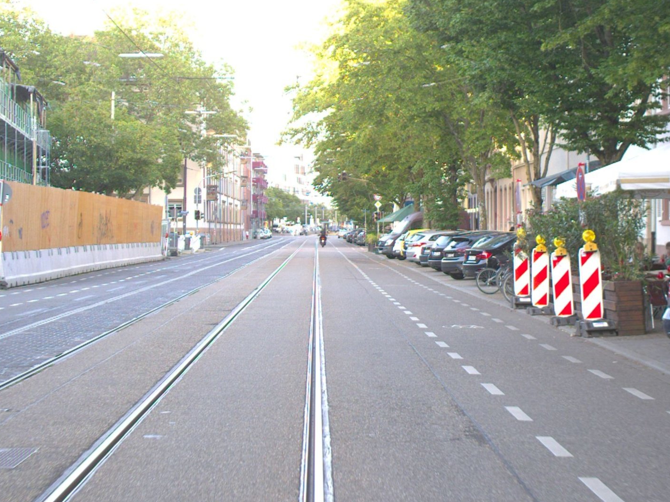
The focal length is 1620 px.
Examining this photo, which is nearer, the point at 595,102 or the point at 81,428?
the point at 81,428

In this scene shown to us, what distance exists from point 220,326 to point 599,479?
15087 mm

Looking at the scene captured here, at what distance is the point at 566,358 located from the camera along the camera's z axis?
19.9m

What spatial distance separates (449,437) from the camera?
12.0 meters

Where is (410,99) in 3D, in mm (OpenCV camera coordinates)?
(2598, -5205, 56002)

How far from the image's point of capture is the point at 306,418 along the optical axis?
13.0 metres

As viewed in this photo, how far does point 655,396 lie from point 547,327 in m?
10.3

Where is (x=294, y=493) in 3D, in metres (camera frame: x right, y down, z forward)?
(-0.23, 1.40, 9.40)

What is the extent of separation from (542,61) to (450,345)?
1315cm

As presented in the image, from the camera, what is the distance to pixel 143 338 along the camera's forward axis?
73.7ft

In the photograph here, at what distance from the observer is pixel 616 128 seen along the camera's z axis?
32.4m

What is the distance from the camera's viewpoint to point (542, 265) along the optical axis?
104 feet

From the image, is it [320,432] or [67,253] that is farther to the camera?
[67,253]

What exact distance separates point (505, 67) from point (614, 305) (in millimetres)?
13332

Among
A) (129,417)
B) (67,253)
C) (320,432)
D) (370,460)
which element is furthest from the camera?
(67,253)

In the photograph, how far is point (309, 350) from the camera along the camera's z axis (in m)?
19.9

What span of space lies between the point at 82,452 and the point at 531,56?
2338 centimetres

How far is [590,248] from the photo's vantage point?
26129mm

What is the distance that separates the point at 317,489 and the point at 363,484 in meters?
0.29

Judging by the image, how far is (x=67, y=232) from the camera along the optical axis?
5345cm

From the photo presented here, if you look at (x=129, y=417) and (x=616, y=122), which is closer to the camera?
(x=129, y=417)

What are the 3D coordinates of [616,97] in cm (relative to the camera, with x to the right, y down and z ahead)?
(564, -307, 3257)

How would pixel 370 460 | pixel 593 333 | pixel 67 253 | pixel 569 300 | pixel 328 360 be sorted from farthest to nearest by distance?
pixel 67 253, pixel 569 300, pixel 593 333, pixel 328 360, pixel 370 460
